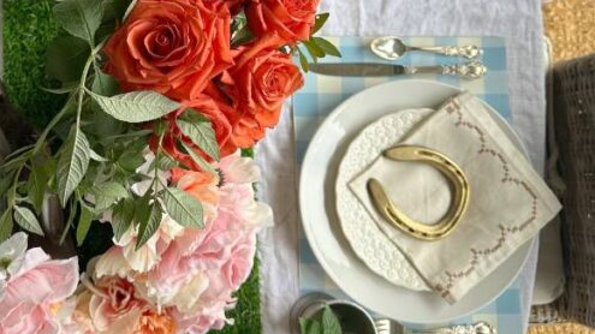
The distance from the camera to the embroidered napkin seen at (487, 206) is 177 centimetres.
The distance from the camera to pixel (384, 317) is 175 centimetres.
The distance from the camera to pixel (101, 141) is 137 centimetres.
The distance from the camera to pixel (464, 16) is 182 centimetres.
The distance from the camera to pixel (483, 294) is 175 centimetres.
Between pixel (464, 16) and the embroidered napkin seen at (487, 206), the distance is 23 centimetres.
